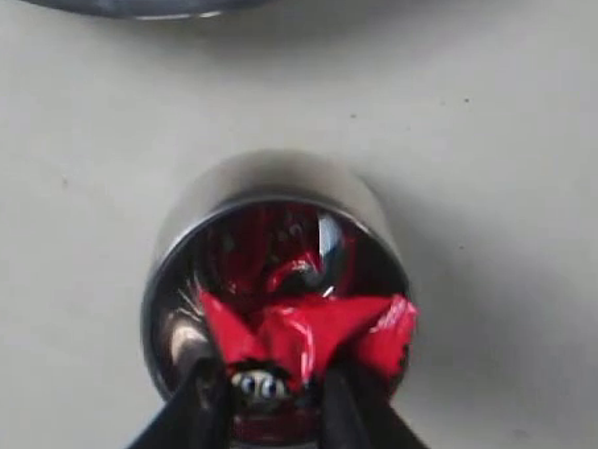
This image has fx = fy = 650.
what depth is the cup at [259, 180] at
In m, please. -> 0.157
From where this photo was taken, how far away is the point at [120, 420]? In m, please. -> 0.242
the depth at the point at [64, 50]? In m, please. -> 0.207
